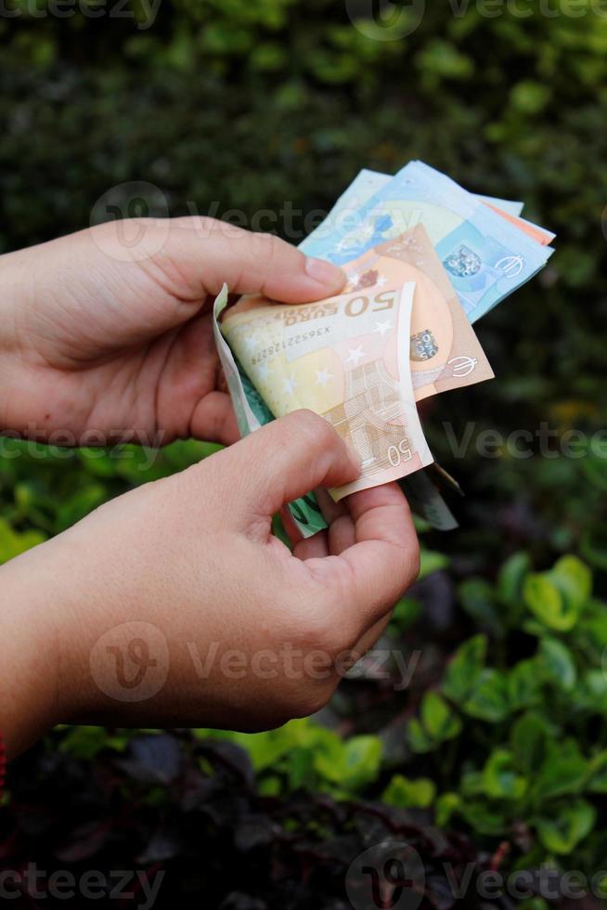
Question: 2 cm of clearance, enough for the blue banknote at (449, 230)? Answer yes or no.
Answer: No.

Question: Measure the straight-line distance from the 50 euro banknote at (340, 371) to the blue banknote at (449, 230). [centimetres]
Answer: 8.2

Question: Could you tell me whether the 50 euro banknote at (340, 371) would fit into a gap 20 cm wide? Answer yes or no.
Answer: Yes.

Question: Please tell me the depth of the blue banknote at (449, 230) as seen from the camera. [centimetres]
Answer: 55.4

